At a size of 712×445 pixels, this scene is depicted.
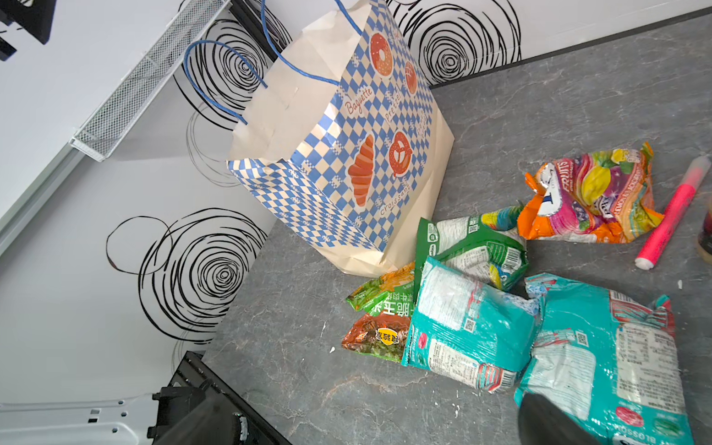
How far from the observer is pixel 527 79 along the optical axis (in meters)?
0.54

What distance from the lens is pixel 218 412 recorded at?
0.285 feet

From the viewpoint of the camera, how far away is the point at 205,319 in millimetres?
780

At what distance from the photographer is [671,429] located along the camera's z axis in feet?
0.71

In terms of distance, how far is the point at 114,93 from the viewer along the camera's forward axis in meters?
0.62

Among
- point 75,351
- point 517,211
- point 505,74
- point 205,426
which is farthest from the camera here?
point 75,351

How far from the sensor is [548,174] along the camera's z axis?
372 millimetres

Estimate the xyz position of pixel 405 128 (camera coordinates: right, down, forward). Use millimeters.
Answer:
(66, -114, 404)

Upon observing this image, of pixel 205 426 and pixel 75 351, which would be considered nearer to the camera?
pixel 205 426

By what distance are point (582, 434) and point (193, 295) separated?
832 millimetres

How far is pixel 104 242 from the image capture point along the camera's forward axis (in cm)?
64.9

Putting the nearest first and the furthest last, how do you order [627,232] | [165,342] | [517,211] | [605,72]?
[627,232] → [517,211] → [605,72] → [165,342]

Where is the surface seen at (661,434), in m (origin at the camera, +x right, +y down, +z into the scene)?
(0.237, 0.154, 0.217)

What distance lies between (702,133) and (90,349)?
3.372 feet

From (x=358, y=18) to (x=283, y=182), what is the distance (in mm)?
234

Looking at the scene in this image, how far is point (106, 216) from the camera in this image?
2.131ft

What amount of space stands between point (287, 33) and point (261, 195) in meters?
0.64

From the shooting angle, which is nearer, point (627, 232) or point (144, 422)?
point (627, 232)

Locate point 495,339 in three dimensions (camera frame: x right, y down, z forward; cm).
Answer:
(14.0, 11.0, 29.6)

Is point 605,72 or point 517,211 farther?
point 605,72

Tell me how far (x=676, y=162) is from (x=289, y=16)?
0.83 meters

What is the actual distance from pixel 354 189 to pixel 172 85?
609 mm

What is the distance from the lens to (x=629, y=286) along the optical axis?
11.88 inches
